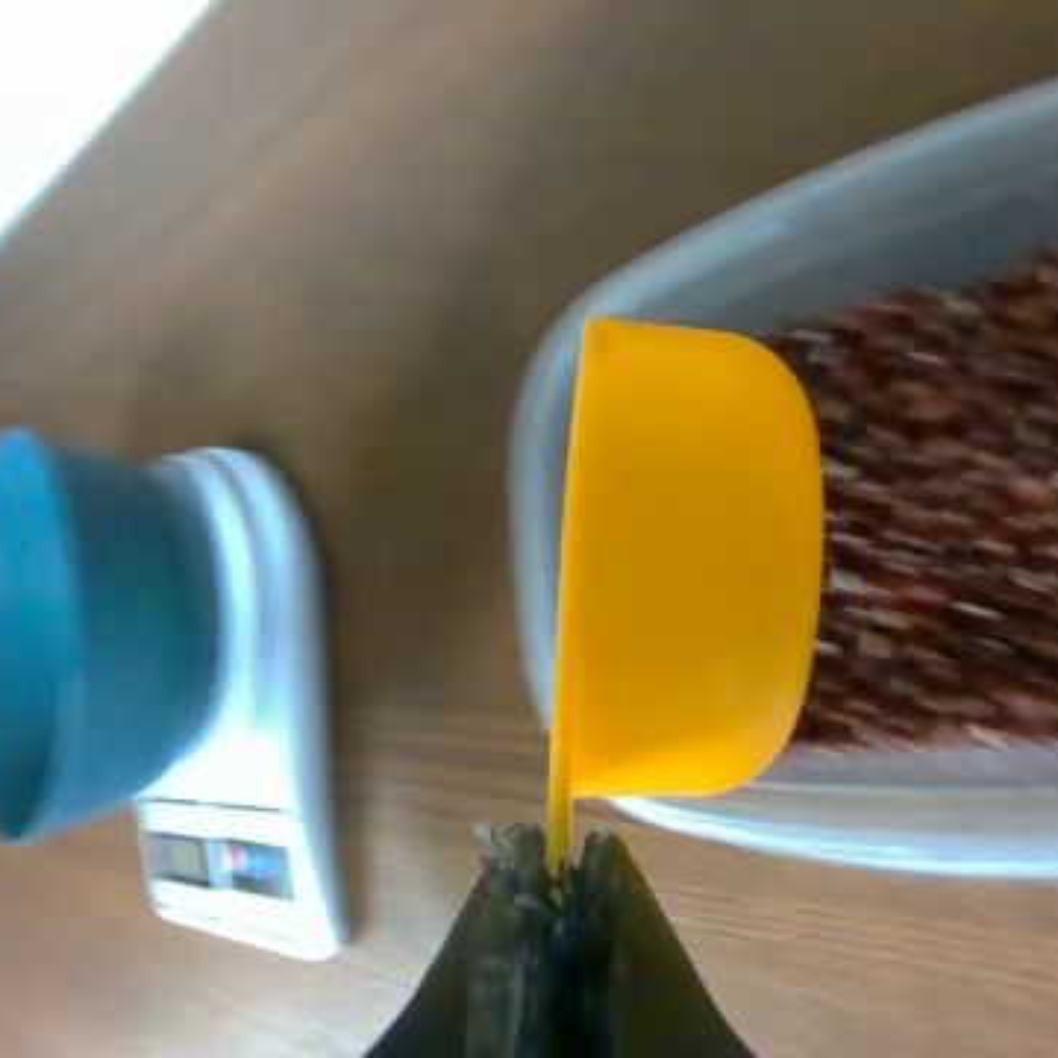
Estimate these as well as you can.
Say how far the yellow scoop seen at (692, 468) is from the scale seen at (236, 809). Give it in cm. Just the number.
36.9

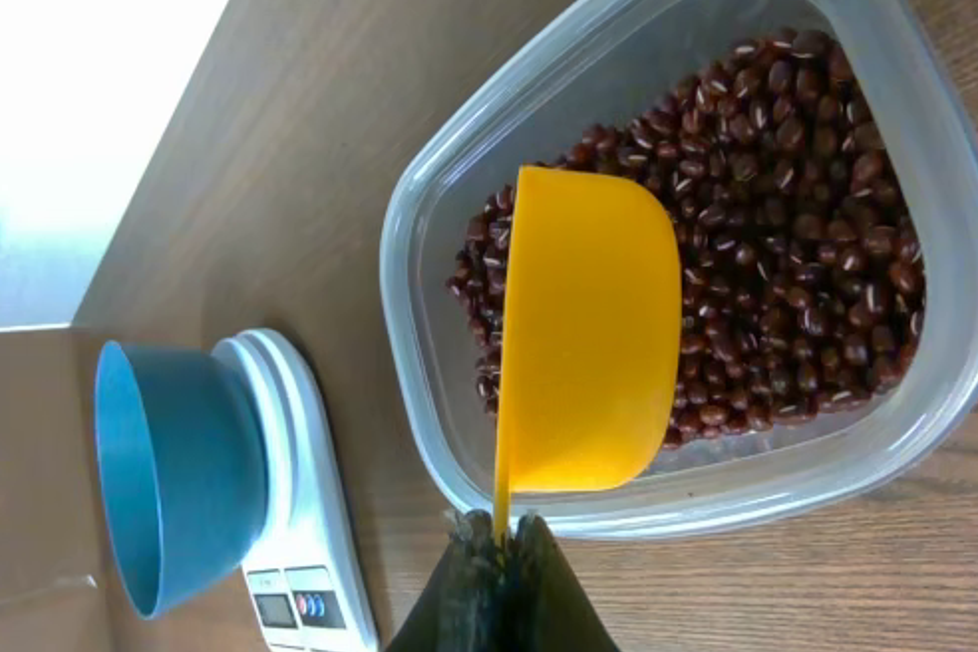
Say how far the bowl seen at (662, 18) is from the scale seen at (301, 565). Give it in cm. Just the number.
38.0

